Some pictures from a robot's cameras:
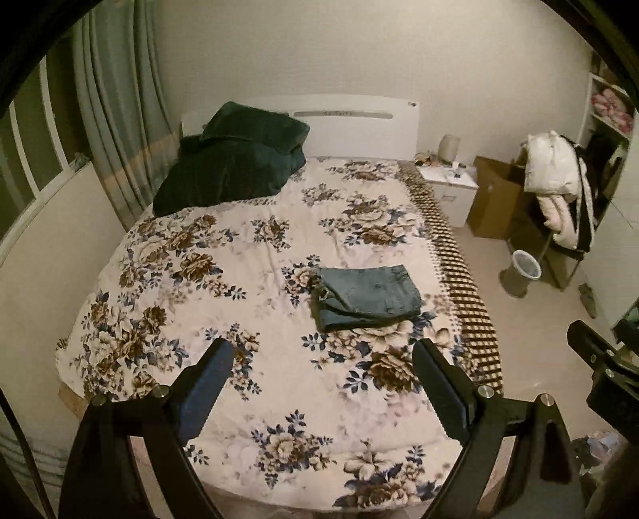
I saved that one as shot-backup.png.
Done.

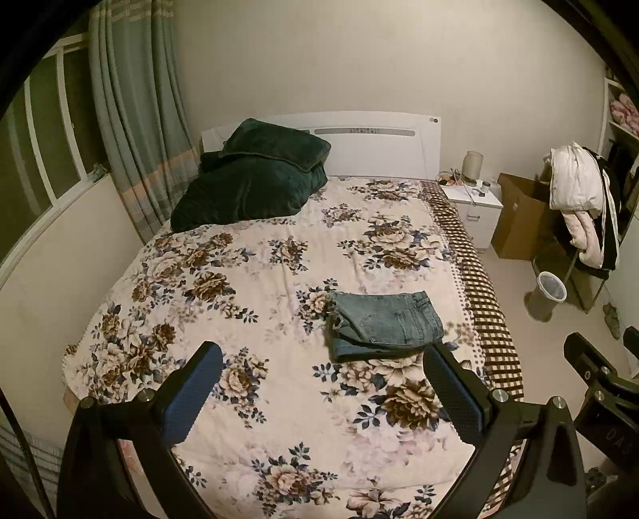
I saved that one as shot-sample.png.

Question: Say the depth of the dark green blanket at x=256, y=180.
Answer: Roughly 123.0 centimeters.

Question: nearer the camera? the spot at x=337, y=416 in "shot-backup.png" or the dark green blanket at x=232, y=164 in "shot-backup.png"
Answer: The spot at x=337, y=416 in "shot-backup.png" is the nearer one.

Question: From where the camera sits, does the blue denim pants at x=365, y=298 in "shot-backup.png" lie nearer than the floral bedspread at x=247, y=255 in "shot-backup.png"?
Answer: Yep.

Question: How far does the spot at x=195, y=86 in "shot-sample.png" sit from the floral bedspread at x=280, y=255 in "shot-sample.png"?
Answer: Straight line: 162.9 centimeters.

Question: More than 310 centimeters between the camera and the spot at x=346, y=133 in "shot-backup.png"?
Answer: Nope.

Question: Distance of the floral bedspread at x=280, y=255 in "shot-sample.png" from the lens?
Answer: Maybe 102.9 centimeters.

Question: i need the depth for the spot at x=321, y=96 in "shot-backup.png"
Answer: Its depth is about 138.7 centimeters.

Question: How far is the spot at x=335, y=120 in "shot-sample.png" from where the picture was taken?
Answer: Its depth is about 145.6 centimeters.

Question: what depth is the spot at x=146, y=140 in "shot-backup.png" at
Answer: It's roughly 124.5 centimeters from the lens.

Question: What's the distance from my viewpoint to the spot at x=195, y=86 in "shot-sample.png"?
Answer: 132.0 centimeters or so.

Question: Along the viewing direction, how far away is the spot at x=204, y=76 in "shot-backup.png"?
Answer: It's roughly 122.6 centimeters from the lens.

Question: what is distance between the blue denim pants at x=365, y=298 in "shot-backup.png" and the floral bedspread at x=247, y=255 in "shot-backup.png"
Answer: roughly 51.5 centimeters

